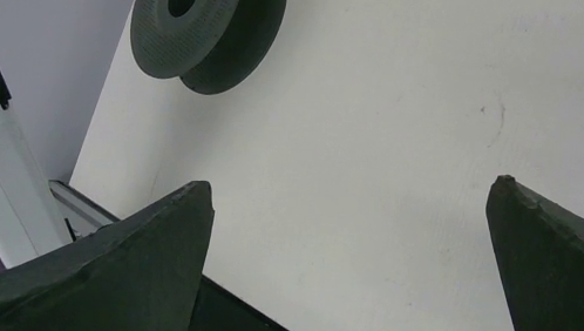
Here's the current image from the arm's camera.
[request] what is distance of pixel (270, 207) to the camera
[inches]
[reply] 20.3
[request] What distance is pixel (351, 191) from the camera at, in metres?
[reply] 0.452
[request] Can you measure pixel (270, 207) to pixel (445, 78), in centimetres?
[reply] 21.7
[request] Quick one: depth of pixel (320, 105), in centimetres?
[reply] 49.4
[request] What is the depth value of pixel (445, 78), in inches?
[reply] 16.1
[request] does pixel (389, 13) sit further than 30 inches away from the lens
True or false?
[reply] False.
